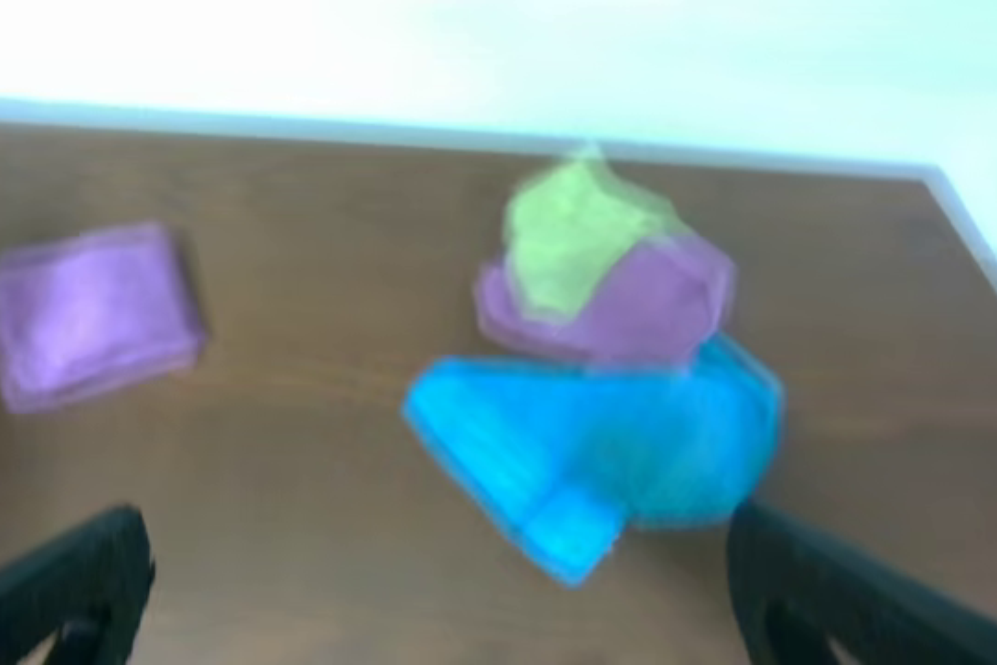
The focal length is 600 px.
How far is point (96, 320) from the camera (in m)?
0.494
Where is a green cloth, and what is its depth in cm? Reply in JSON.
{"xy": [584, 213], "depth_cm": 58.9}
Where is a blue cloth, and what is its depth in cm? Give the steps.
Position in the image: (588, 453)
Opposite edges: (454, 476), (774, 450)
Apparent size = √((774 - 454)² + (476 - 450)²) = 321 px
True size ≈ 26.0 cm
Depth = focal length · true size / apparent size = 600 · 26.0 / 321 = 48.6 cm
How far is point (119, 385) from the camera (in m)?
0.512
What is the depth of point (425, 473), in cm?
47.9
